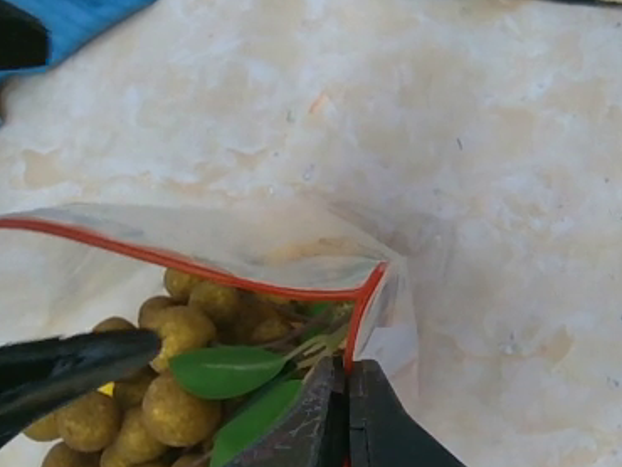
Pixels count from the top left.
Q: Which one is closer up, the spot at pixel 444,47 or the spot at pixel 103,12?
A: The spot at pixel 444,47
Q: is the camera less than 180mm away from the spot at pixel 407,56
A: No
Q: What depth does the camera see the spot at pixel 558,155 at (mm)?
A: Roughly 360mm
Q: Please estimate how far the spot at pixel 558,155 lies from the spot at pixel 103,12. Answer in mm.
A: Roughly 306mm
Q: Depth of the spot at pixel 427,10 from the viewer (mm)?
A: Roughly 401mm
